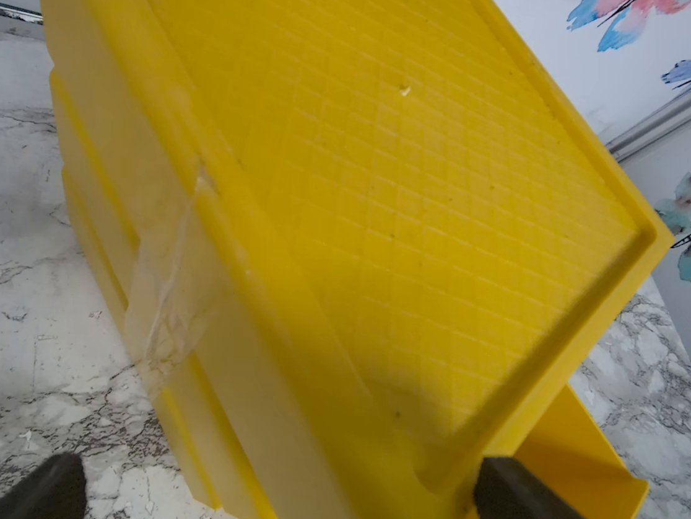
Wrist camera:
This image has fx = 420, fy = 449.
Is the separation between the drawer chest at (354, 118) and the camera under 7 cm?
No
The drawer chest at (354, 118) to pixel (75, 481), how far? Tell me briefly.
Just about 12.0 cm.
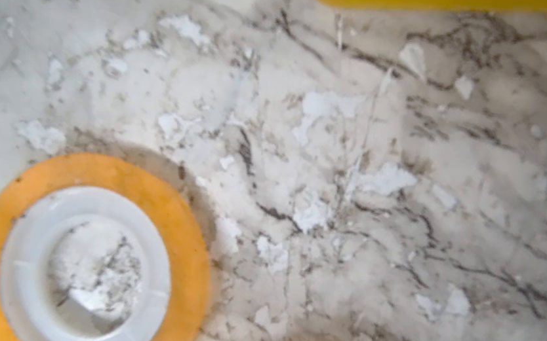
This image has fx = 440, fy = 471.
Is the separation between pixel (471, 93) and the camera under 30 cm?
Yes
Pixel (546, 207) to pixel (135, 72), how far? Tell me briefly.
Just about 10.2 cm.
